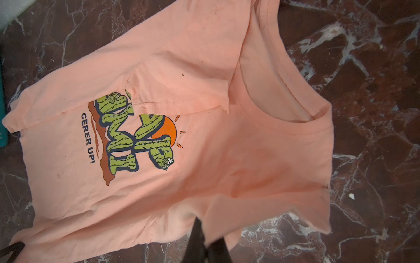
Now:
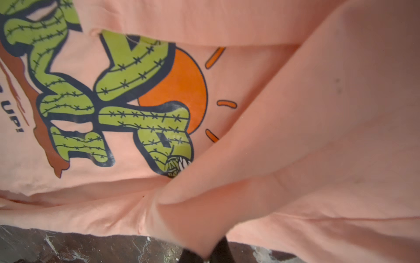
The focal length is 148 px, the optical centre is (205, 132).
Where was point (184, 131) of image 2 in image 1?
[169, 146]
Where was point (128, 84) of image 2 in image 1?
[148, 131]
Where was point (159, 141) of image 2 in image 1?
[159, 152]
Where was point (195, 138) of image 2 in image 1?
[173, 148]
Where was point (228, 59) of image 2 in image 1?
[181, 117]
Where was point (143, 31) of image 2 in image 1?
[154, 113]
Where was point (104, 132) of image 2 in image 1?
[135, 153]
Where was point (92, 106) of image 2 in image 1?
[132, 142]
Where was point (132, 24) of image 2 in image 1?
[151, 111]
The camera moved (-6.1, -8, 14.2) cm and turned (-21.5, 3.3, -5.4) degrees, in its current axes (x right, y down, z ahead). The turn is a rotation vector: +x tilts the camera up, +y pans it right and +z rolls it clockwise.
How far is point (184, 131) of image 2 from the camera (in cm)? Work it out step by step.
Match in image 1: (169, 146)
Lens distortion: small
Corrected for the turn = (169, 146) rotated by (21.5, -3.3, 5.4) degrees = (160, 85)
Parallax in y = 85 - 131 = -46 px
Pixels from centre = 85 - 132 = -47 px
Depth = (focal length × move down - pixels from centre × move ahead) / parallax = (148 × (-8) - (-47) × 14.2) / (-46) = (-1184 - (-667.4)) / (-46) = -516.6 / (-46) = 11.2 cm
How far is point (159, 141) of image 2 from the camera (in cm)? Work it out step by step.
Match in image 1: (159, 152)
Lens distortion: small
Corrected for the turn = (159, 152) rotated by (21.5, -3.3, 5.4) degrees = (149, 90)
Parallax in y = 90 - 141 = -51 px
Pixels from centre = 90 - 132 = -42 px
Depth = (focal length × move down - pixels from centre × move ahead) / parallax = (148 × (-8) - (-42) × 14.2) / (-51) = (-1184 - (-596.4)) / (-51) = -587.6 / (-51) = 11.5 cm
